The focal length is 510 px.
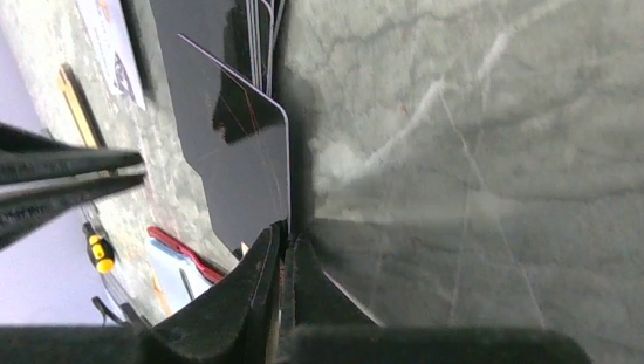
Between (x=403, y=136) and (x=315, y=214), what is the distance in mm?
48

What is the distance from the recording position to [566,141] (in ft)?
0.234

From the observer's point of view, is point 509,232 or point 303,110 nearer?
point 509,232

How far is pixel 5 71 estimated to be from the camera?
27.85 inches

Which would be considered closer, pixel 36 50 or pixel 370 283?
pixel 370 283

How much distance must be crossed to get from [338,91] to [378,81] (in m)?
0.014

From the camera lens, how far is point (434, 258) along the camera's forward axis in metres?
0.104

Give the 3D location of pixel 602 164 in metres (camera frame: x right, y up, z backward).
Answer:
(0.037, 0.002, -0.068)

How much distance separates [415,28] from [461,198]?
0.101 feet

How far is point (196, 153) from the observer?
19.6 cm

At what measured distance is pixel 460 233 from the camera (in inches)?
3.76

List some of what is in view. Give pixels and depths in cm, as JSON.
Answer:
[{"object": "top dark card", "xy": [235, 150], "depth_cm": 16.1}, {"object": "worktop", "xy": [526, 132], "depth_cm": 7.6}]

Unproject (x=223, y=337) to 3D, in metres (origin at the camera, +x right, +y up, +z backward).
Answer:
(-0.014, -0.022, -0.072)

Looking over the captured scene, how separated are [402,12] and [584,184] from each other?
0.130ft

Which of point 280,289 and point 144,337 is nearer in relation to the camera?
point 144,337

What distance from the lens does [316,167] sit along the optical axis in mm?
129

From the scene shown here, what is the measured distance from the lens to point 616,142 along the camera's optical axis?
0.066 meters

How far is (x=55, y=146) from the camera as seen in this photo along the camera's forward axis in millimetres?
180
